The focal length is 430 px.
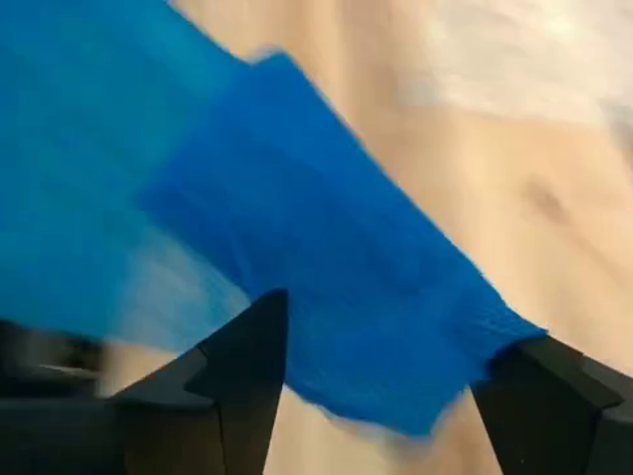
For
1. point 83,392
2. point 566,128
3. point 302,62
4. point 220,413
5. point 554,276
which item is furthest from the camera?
point 302,62

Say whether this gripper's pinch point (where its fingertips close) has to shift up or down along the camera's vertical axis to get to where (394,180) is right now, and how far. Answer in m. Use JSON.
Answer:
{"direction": "up", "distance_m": 0.059}

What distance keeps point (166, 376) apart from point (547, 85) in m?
0.306

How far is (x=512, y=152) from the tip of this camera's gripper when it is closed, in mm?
211

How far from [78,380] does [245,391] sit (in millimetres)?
275

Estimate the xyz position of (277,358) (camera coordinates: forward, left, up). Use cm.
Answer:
(8.9, 0.8, -2.5)

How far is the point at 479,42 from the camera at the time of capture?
0.312 meters

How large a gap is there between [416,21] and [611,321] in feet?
0.862

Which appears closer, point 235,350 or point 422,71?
point 235,350

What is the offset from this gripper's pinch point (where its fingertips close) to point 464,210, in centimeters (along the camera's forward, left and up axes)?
(16.1, -7.9, 3.6)

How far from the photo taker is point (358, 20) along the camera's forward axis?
14.35 inches

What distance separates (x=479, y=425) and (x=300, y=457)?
0.344 feet

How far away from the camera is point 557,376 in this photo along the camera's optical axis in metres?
0.065

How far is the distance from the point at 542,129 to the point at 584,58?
0.060 meters

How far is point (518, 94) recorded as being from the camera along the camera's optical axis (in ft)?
0.934

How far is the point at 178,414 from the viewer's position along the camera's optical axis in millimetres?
46

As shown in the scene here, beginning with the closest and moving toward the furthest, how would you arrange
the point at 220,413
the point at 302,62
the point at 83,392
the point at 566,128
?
the point at 220,413 → the point at 566,128 → the point at 83,392 → the point at 302,62

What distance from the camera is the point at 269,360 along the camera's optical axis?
3.26 inches

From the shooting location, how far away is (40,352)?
0.926ft

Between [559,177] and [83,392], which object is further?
[83,392]

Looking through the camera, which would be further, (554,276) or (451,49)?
(451,49)

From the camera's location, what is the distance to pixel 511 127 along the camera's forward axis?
27.8 cm

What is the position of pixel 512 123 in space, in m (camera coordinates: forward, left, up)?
(0.279, -0.131, 0.076)

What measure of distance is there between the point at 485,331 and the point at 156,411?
0.069 m

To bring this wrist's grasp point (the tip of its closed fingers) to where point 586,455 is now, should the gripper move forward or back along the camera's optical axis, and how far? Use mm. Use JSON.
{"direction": "back", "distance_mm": 50}

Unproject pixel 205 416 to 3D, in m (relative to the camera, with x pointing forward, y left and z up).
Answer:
(0.053, 0.014, -0.022)

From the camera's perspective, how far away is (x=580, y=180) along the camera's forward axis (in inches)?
9.83
